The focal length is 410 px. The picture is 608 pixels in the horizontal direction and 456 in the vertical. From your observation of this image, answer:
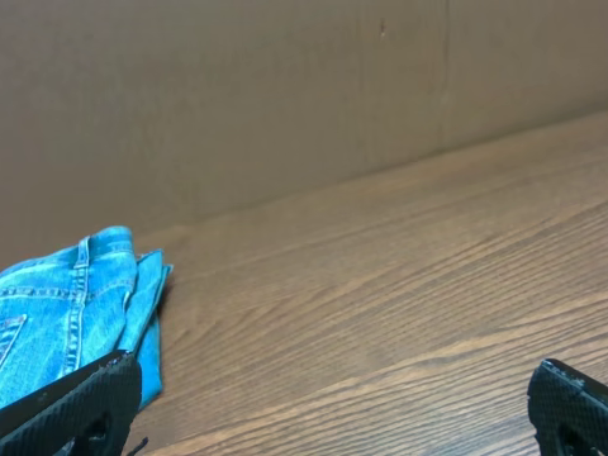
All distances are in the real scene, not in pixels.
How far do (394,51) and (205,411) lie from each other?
0.50m

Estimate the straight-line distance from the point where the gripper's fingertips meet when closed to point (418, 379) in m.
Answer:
0.23

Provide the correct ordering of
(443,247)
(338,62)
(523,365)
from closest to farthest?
(523,365), (443,247), (338,62)

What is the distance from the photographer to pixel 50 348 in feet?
1.13

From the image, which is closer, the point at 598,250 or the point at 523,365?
the point at 523,365

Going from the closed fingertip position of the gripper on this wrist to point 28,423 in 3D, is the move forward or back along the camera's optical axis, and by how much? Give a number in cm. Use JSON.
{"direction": "back", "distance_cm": 2.9}

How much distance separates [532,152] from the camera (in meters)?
0.60

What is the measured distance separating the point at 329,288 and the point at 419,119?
1.149 feet

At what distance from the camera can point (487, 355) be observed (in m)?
0.30

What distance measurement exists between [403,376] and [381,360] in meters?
0.02

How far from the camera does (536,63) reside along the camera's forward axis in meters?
0.63

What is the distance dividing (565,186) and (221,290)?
1.422ft

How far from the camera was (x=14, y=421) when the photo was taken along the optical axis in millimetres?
65

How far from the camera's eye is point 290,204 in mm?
606

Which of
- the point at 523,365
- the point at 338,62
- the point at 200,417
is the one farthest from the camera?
the point at 338,62

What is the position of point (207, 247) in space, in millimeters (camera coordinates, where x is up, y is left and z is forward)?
(-25, 124, 542)

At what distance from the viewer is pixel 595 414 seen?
0.223 feet

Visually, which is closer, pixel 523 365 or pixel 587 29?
pixel 523 365

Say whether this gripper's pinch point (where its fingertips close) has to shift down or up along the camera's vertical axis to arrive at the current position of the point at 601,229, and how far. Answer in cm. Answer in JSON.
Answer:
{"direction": "up", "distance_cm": 3.2}

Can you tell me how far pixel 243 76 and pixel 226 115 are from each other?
56 millimetres

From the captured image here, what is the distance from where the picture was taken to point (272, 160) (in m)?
0.60

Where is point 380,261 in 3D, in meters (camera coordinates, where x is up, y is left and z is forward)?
(-0.036, -0.082, 0.432)

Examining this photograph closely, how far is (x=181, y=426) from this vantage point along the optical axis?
1.001 feet

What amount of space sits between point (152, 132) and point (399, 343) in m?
0.41

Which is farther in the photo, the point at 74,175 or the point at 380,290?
the point at 74,175

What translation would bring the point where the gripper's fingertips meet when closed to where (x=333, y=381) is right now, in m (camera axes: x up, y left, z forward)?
(-0.082, -0.016, 0.214)

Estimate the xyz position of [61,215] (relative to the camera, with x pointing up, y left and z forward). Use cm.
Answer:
(1.6, 32.3, 57.6)
